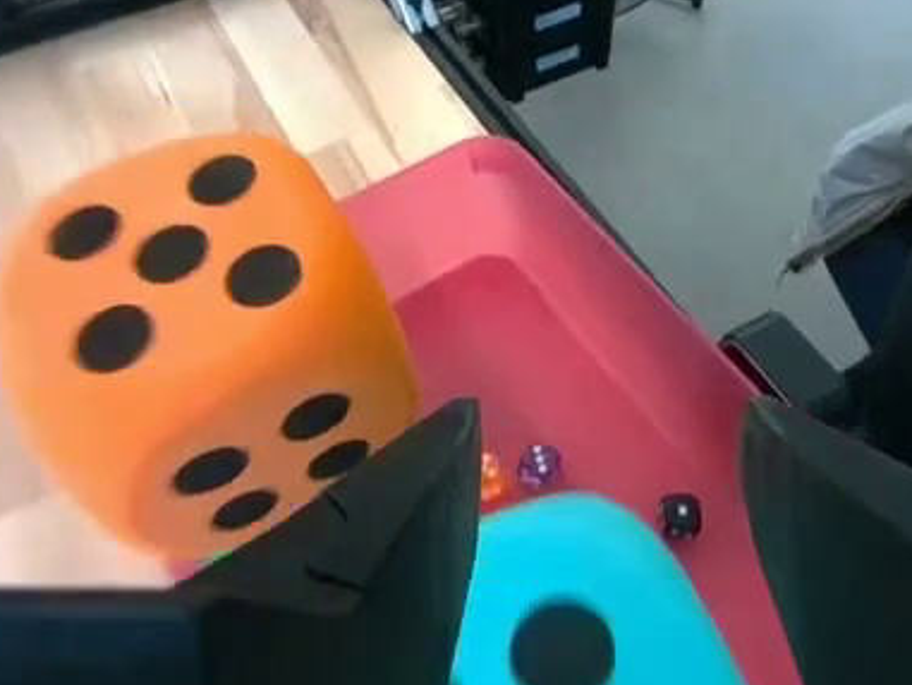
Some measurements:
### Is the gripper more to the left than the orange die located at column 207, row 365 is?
No

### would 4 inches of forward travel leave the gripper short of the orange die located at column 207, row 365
No

